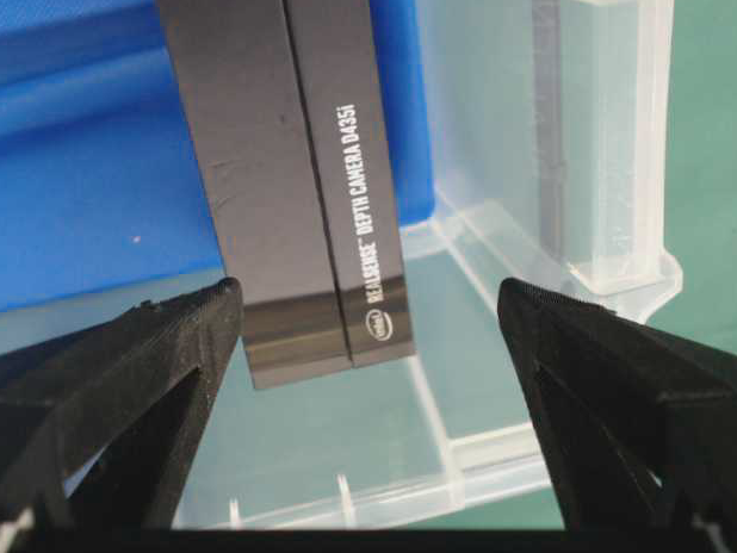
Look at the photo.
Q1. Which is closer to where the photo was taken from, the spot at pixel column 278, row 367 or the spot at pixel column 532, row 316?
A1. The spot at pixel column 532, row 316.

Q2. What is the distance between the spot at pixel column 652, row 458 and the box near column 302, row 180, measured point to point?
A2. 13.0 centimetres.

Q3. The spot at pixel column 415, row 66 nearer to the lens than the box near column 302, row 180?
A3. No.

